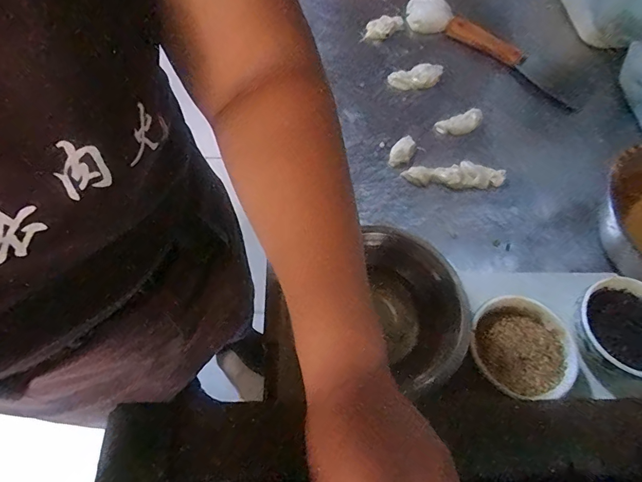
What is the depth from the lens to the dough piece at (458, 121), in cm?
54.8
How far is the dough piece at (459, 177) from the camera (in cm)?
50.5
